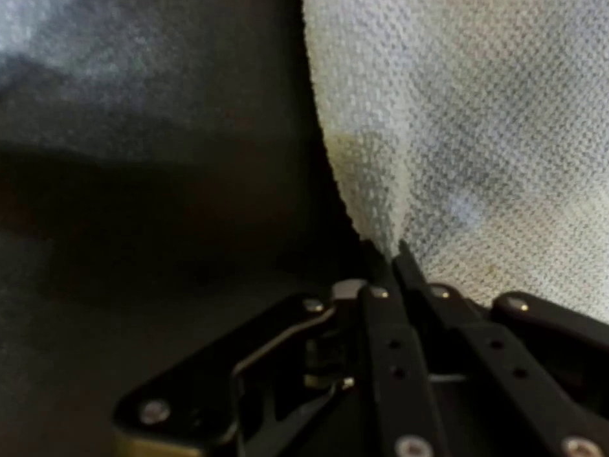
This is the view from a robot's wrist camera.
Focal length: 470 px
**Figure out whether the point at (x=78, y=195) or the point at (x=420, y=193) is nearer the camera.**
The point at (x=78, y=195) sits closer.

**Measure how far the point at (x=42, y=395) and the point at (x=438, y=48) are from each other. Give it in centimeters.**
16.8 cm

**Tell me the distance between the point at (x=52, y=157) and the point at (x=420, y=193). Give it in centimeters.**
Approximately 12.0 cm.

**depth from camera for the point at (x=285, y=105)
Give it in centimeters.**
Its depth is about 15.1 cm.

**What depth would a depth sensor at the camera report for the point at (x=42, y=395) (centimeters)?**
Roughly 13.4 cm from the viewpoint.

**Who's closer to the camera, the point at (x=52, y=157) or the point at (x=438, y=48)?**
The point at (x=52, y=157), I think.

**how far apart the point at (x=215, y=125) and the point at (x=285, y=105)
Give it in centimeters.**
Around 2.4 cm, point to point.

